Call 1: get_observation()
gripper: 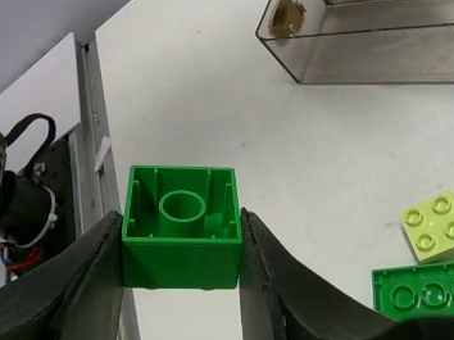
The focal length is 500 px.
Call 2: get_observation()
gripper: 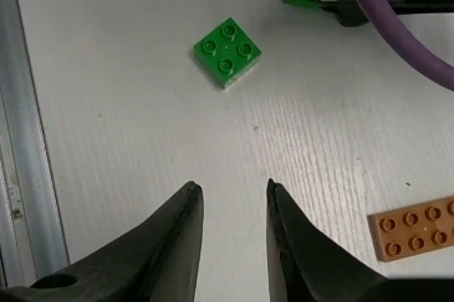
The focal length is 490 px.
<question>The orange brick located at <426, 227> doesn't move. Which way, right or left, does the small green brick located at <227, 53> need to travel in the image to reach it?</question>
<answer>Right</answer>
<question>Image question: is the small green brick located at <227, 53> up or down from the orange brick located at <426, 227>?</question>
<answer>Up</answer>
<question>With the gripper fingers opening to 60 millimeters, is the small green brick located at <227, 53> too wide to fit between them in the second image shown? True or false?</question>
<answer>False</answer>
